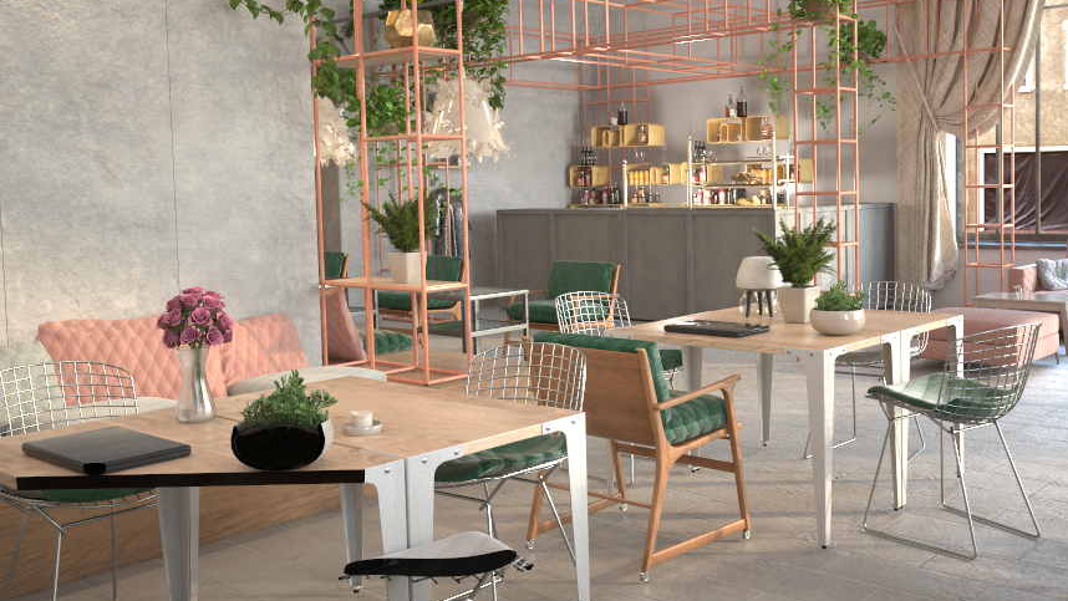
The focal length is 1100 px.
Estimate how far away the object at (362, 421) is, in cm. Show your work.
Endpoints: (342, 426), (382, 426)
Physical span ≈ 11.5 cm
Span in pixels = 382 − 342 = 40 px
Distance from the camera = focal length × physical span ÷ span in pixels = 1100 × 11.5 ÷ 40 = 316.2 cm
